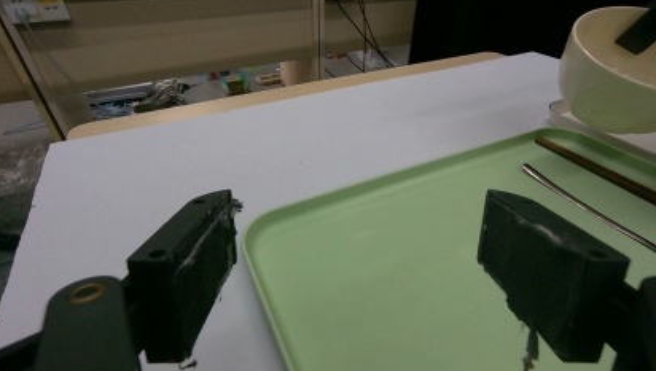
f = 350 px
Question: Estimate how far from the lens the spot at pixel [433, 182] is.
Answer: 12.6 in from the camera.

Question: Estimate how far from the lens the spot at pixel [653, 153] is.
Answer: 13.6 in from the camera.

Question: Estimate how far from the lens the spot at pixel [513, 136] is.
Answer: 14.4 in from the camera.

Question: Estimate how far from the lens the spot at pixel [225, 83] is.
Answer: 88.5 in from the camera.

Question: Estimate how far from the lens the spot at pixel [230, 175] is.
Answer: 13.2 in from the camera.

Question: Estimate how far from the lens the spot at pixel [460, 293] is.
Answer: 8.9 in from the camera.

